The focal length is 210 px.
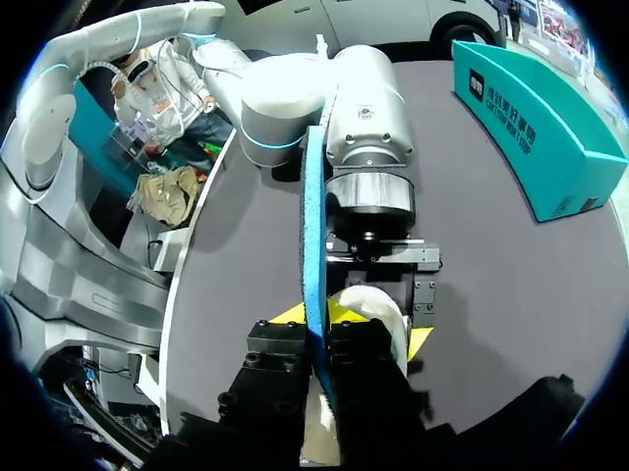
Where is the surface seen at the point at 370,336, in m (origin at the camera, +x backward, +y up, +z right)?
(-0.079, -0.047, 0.022)

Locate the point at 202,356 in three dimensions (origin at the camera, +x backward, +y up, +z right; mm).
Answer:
(-242, -204, -182)

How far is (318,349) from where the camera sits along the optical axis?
0.290ft

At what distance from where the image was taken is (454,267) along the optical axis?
200 millimetres

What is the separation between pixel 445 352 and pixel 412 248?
126mm

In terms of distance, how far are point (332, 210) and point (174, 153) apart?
1.386m

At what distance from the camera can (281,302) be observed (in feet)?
0.823

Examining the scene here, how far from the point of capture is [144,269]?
535 millimetres

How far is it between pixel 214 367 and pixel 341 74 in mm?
433

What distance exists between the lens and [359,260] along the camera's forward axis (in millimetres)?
187

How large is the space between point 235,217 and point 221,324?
0.627 feet

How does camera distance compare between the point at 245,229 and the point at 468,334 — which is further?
the point at 245,229

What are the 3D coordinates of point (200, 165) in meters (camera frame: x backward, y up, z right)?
(-1.175, 0.405, -0.786)

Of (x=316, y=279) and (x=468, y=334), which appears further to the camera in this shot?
(x=468, y=334)

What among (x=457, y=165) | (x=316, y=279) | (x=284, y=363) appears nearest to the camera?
(x=284, y=363)

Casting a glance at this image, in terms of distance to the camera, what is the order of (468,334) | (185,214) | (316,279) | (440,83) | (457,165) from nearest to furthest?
(316,279) < (468,334) < (457,165) < (440,83) < (185,214)

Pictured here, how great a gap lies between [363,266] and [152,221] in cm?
112.7

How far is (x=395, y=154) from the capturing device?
0.186m

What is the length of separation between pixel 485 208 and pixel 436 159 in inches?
4.32

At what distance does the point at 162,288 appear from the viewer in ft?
1.910

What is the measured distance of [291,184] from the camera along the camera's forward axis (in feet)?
1.146

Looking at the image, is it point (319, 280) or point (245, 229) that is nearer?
point (319, 280)

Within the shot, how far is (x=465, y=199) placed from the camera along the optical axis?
9.14 inches
